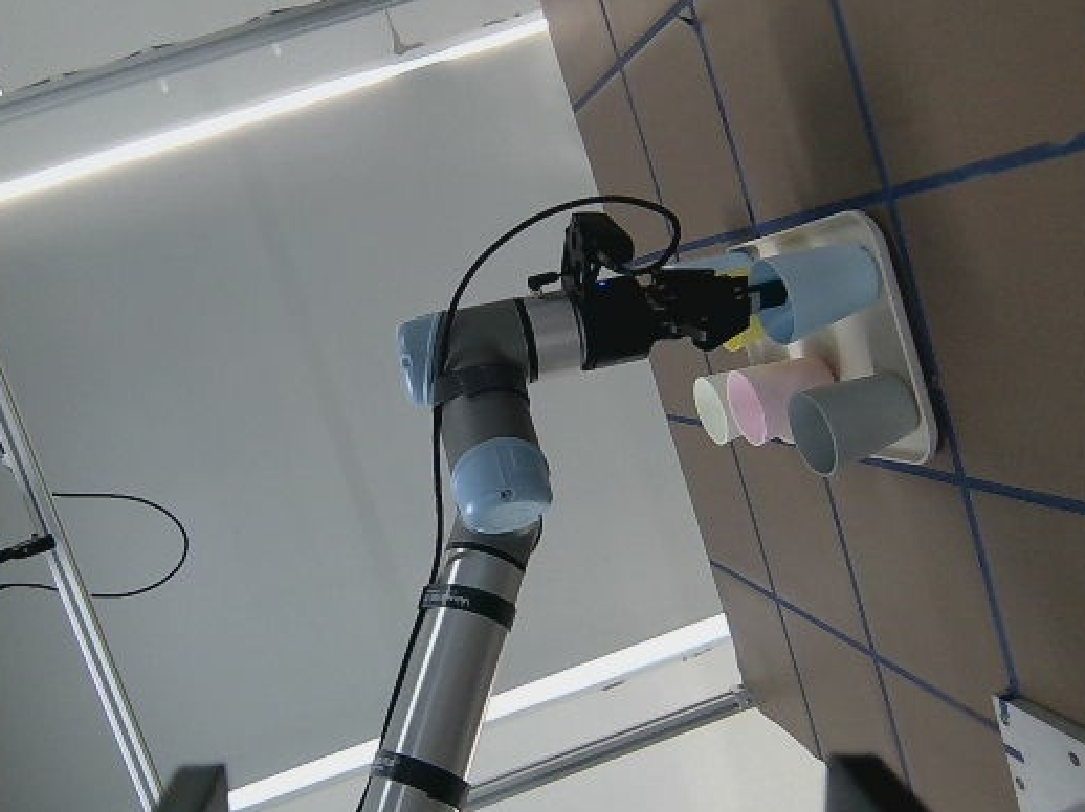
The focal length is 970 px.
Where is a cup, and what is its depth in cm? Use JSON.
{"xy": [845, 421], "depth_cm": 79.5}
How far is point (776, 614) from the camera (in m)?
1.30
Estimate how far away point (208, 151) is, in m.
2.57
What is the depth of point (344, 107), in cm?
258.5
